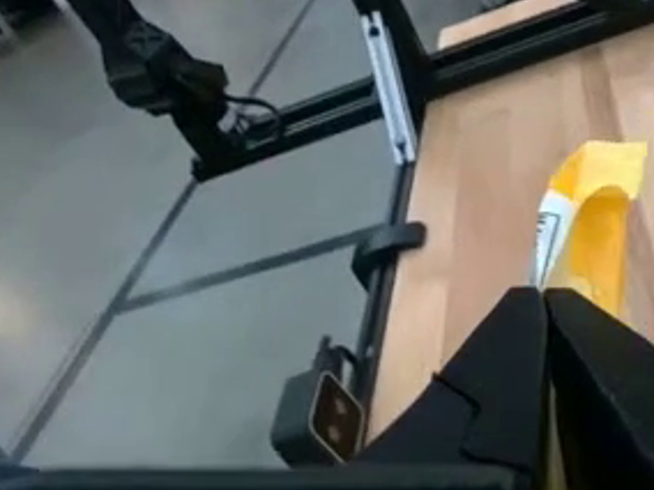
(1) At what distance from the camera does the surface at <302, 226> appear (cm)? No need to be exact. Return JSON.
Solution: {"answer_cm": 252}
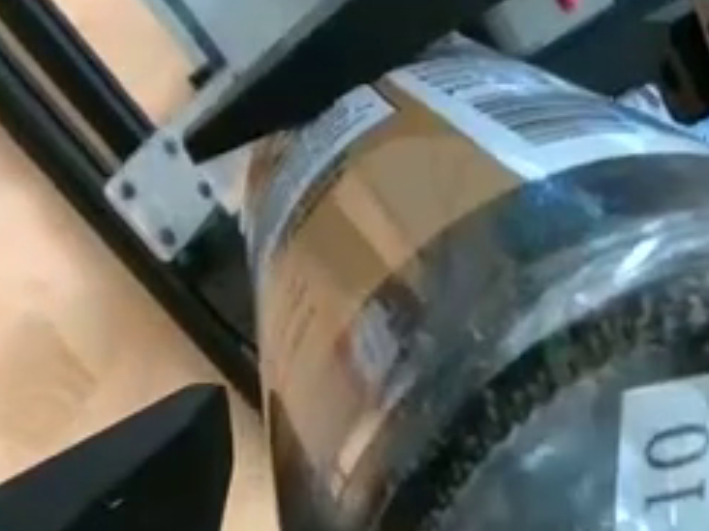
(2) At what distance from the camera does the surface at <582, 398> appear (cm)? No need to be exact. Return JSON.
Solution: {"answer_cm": 6}
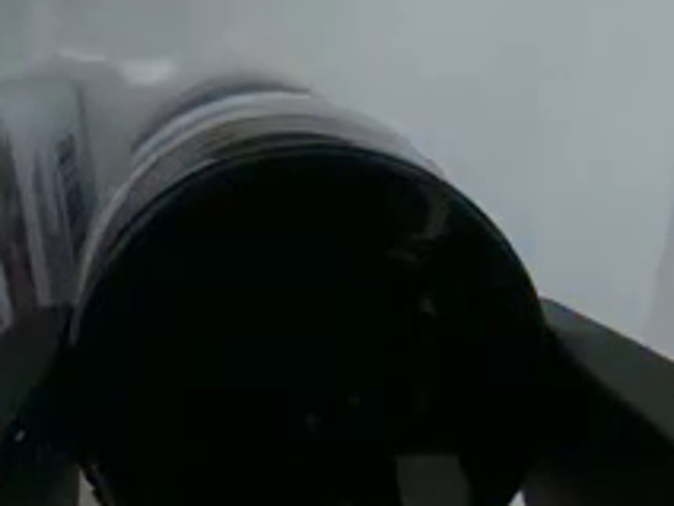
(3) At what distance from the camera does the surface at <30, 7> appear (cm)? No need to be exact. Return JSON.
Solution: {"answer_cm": 19}
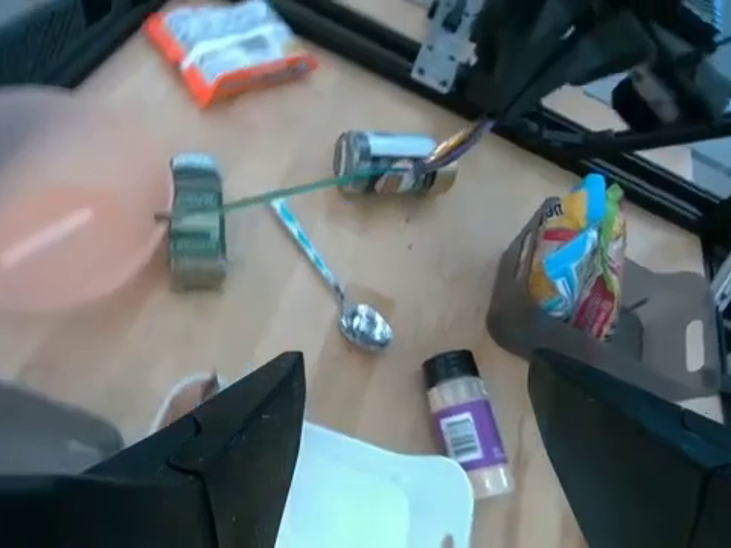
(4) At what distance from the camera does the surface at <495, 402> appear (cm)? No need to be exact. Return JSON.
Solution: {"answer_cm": 43}
